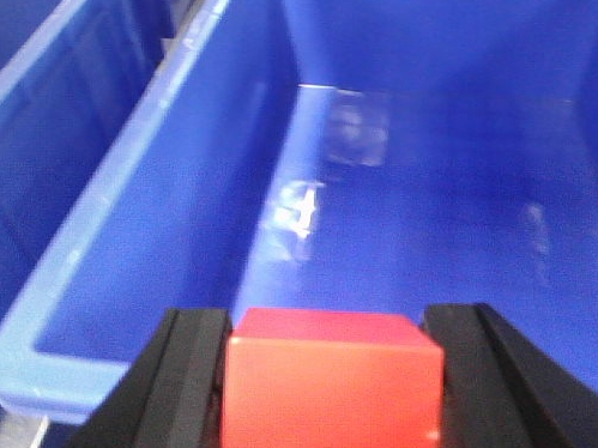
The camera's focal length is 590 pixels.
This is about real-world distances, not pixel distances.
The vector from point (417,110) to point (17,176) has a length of 384 mm.
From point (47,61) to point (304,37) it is 275 mm.
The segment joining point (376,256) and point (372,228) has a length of 33 mm.
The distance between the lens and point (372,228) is 495 mm.
